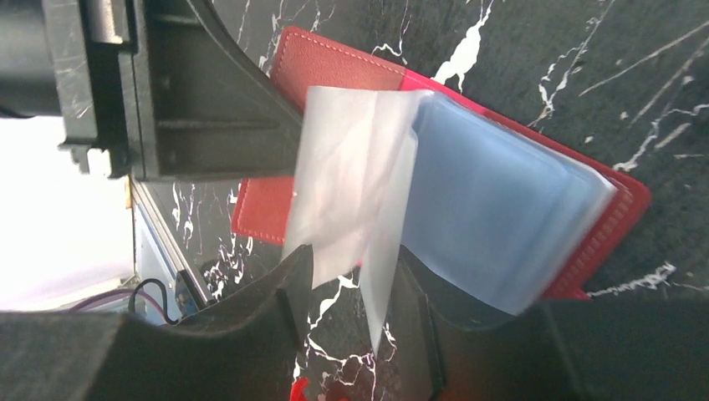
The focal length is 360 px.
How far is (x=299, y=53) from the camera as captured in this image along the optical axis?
153mm

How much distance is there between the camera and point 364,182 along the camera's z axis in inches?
5.63

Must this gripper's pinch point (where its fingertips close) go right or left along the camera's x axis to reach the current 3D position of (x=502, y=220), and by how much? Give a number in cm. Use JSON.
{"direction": "right", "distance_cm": 5.5}

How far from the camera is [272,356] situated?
0.073m

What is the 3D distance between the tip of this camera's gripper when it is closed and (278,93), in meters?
0.074

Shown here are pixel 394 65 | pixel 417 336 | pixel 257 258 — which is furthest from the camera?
pixel 257 258

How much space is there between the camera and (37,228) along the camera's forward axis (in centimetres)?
54.7

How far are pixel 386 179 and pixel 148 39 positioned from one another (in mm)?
100

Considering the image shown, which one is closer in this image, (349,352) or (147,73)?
(147,73)

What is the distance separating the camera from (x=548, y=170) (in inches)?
4.62

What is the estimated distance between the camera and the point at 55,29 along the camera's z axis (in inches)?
4.51

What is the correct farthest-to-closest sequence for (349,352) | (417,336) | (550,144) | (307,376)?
(307,376) → (349,352) → (550,144) → (417,336)

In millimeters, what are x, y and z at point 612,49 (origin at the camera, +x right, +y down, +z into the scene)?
(77, -46, 108)

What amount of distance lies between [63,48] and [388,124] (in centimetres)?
11.1

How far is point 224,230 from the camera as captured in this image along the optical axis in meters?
0.351

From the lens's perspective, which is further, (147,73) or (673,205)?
(147,73)

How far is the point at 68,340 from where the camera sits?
32mm

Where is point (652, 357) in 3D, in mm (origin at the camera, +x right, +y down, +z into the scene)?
(26, 13, 31)

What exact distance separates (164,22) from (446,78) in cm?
11.0

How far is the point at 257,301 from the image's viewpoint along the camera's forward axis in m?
0.086

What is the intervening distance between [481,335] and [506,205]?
94mm

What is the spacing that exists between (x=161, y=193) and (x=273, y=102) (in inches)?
15.58

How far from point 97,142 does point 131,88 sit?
0.023 meters

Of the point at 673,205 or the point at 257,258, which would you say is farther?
the point at 257,258

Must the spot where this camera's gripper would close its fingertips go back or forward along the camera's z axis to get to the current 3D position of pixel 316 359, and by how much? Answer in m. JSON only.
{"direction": "forward", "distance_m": 0.121}

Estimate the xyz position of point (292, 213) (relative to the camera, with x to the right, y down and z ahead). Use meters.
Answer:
(-0.026, 0.004, 0.149)

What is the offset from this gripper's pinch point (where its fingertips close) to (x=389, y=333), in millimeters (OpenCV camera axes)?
(21, 55, 57)
